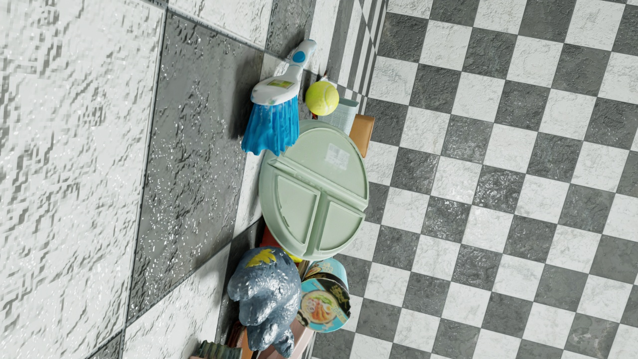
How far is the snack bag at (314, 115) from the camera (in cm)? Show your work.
Edge pixels: (325, 70), (313, 119)
Real size ≈ 10.7 cm
Size in the image = √((325 − 313)² + (119 − 70)²) = 50 px
Focal length ≈ 460 px
Depth = focal length × real size / size in the image = 460 × 10.7 / 50 = 98.4 cm
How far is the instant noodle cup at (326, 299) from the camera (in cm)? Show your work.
Edge pixels: (323, 259), (323, 332)
Real size ≈ 13.8 cm
Size in the image = 332 − 259 = 73 px
Depth = focal length × real size / size in the image = 460 × 13.8 / 73 = 87.0 cm
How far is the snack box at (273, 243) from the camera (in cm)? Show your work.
Edge pixels: (264, 227), (301, 261)
Real size ≈ 8.8 cm
Size in the image = √((301 − 264)² + (261 − 227)²) = 50 px
Depth = focal length × real size / size in the image = 460 × 8.8 / 50 = 81.0 cm
